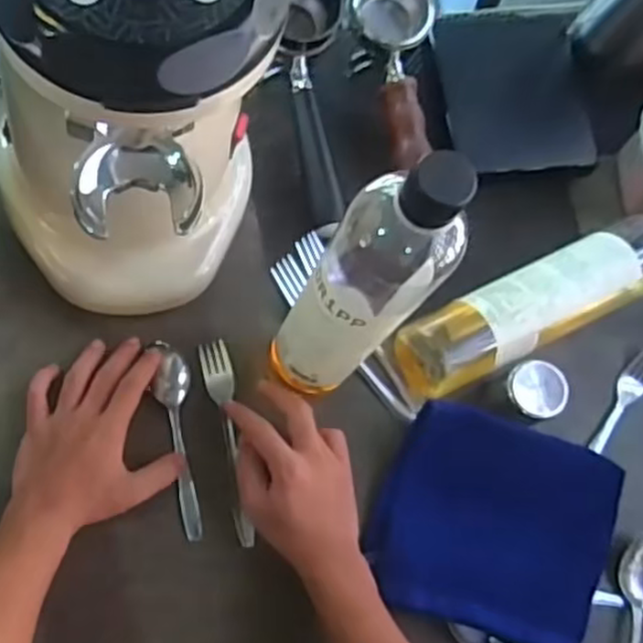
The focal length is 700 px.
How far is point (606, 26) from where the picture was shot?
0.749 m

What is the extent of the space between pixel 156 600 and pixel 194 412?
15.3cm

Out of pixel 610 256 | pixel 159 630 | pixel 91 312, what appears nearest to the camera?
pixel 159 630

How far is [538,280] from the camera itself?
2.027 feet

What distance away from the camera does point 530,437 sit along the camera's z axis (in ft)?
1.935

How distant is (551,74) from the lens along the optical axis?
759mm

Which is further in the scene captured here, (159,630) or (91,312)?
(91,312)

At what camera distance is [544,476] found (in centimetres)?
58.8

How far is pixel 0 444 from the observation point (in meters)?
0.507

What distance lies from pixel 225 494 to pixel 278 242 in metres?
0.229

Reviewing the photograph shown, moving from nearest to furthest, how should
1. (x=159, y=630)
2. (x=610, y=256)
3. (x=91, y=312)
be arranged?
(x=159, y=630), (x=91, y=312), (x=610, y=256)

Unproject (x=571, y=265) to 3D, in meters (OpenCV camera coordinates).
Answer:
(0.188, -0.035, 0.628)

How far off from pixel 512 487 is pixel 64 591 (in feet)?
1.187

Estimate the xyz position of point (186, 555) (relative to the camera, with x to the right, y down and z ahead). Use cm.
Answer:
(-10.7, 18.5, 51.8)

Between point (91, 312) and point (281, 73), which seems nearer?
point (91, 312)

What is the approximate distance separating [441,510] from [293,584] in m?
0.130

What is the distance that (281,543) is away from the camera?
504 mm

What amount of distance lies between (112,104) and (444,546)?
0.421 meters

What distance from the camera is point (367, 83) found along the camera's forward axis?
2.356ft

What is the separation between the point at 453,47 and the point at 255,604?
20.79 inches

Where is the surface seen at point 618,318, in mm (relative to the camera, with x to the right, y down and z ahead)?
(249, 8, 691)

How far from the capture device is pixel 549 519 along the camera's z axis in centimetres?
58.1
